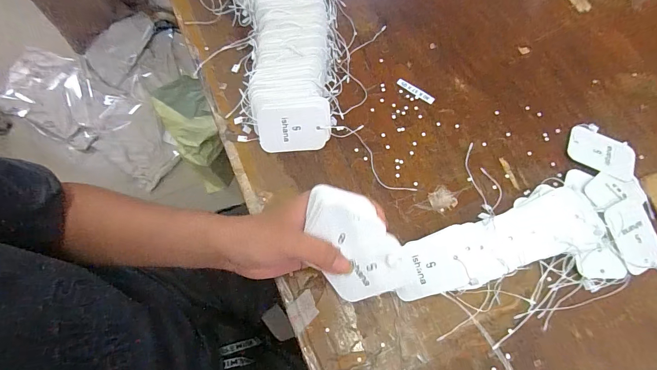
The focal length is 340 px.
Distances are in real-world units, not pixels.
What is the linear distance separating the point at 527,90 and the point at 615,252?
0.195 m

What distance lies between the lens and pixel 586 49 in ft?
1.365

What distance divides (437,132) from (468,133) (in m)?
0.034

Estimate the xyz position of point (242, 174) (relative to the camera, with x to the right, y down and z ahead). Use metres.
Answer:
(-0.092, -0.011, 0.368)

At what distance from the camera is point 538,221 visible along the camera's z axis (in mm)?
324

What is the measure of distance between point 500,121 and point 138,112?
43.04 inches

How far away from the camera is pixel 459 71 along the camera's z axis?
41.3cm

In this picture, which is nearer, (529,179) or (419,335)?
(419,335)

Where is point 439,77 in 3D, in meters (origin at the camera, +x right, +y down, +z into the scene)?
(0.132, -0.128, 0.409)

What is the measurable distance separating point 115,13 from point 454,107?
1236 mm

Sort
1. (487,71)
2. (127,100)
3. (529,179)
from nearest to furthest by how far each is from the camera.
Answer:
(529,179) < (487,71) < (127,100)

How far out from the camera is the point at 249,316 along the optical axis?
501 mm

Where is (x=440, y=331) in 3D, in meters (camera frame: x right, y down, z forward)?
(0.104, 0.136, 0.320)

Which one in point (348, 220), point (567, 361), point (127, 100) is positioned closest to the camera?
point (348, 220)

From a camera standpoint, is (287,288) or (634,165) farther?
(634,165)

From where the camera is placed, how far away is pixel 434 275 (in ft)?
1.036

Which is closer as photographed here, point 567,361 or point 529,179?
point 567,361

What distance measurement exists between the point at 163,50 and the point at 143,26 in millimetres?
86

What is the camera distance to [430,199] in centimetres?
35.9

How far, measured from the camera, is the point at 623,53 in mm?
411

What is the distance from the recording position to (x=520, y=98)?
399 mm

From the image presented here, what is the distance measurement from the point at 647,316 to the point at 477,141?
227mm

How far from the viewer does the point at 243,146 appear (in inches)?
14.75
